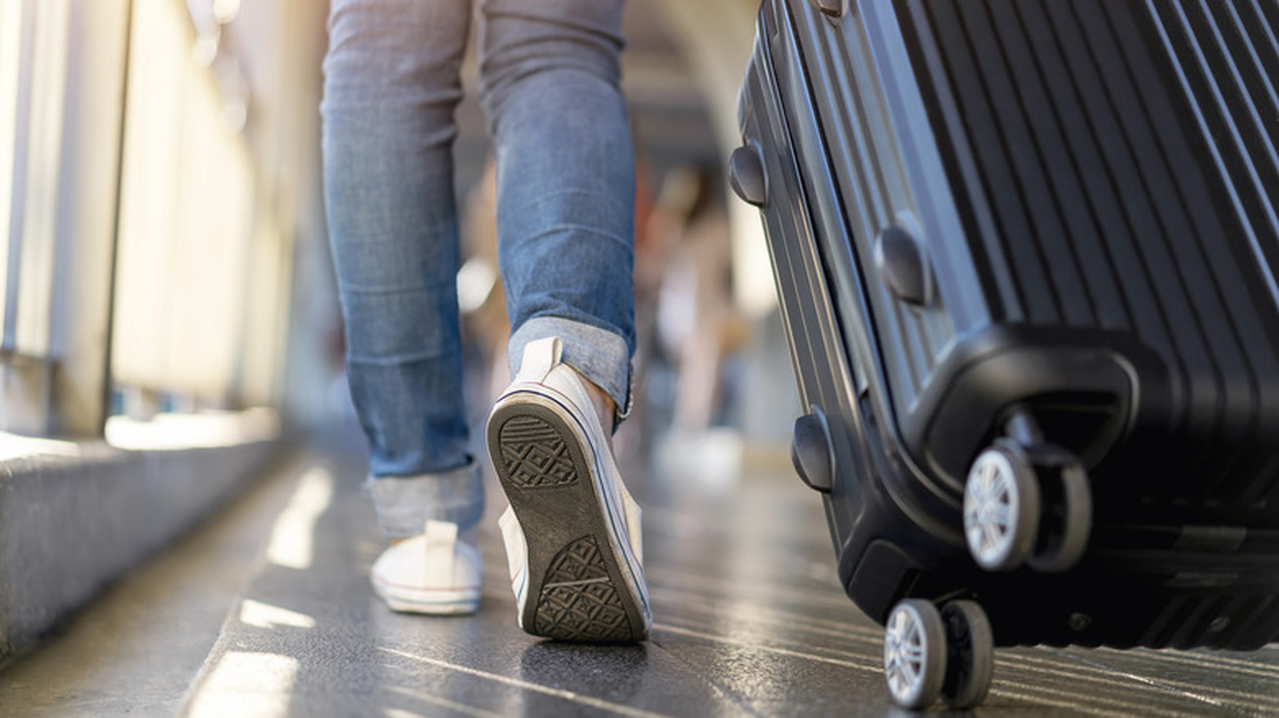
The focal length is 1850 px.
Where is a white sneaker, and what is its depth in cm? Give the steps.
Position in the image: (566, 508)
Edges: (530, 345), (596, 640)
Apparent size = √((596 - 530)² + (640 - 345)²) = 302 px
True size ≈ 20.9 cm
Distance = focal length · true size / apparent size = 1850 · 20.9 / 302 = 128.0 cm
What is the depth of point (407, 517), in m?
1.49
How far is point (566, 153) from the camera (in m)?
1.38
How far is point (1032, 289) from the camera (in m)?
1.08
